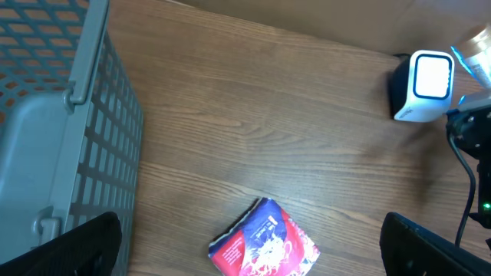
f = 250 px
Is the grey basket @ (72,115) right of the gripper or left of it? Easy: left.
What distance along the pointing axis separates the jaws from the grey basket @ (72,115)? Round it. Estimated 12 cm.
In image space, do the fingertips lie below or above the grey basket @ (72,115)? The fingertips appear below the grey basket @ (72,115) in the 2D image.
